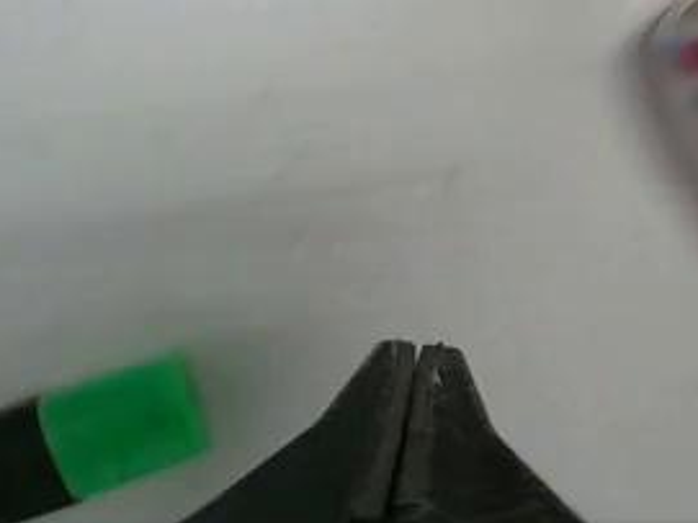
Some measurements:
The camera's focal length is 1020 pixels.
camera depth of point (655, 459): 27 centimeters
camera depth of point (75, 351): 24 centimeters
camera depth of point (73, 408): 23 centimeters
